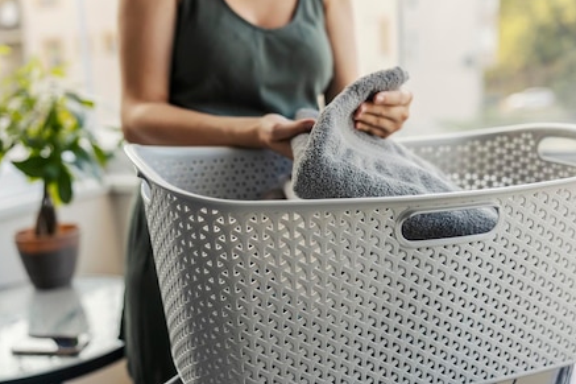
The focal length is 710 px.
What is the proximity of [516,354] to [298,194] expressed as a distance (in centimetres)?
25

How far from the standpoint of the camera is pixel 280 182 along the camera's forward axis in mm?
908

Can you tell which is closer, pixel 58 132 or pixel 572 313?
pixel 572 313

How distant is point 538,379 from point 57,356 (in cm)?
104

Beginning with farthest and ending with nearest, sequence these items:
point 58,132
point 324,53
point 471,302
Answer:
point 58,132, point 324,53, point 471,302

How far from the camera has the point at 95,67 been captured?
7.09 feet

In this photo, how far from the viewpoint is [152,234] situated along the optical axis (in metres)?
0.66

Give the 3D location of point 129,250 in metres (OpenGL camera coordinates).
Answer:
(-0.24, -0.09, -1.06)

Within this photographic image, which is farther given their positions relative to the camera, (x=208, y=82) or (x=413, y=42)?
(x=413, y=42)

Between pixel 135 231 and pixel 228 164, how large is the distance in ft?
0.83

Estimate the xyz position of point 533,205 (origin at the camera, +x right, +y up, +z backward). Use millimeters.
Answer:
(209, -11, -603)

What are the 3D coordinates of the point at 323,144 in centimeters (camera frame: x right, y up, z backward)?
(3, 4, -61)

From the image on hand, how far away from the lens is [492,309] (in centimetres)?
62

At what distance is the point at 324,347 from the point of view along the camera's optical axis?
0.58m

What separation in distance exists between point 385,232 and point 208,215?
0.14m

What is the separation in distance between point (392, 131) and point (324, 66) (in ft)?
1.24

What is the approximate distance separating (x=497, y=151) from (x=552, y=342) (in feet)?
1.02

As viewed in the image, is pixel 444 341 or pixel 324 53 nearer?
pixel 444 341

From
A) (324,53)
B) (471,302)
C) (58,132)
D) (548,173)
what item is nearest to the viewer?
(471,302)

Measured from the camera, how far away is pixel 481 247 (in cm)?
60

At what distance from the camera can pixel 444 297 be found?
0.60 m

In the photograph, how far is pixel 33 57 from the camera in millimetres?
1884

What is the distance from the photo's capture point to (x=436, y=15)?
1717 millimetres
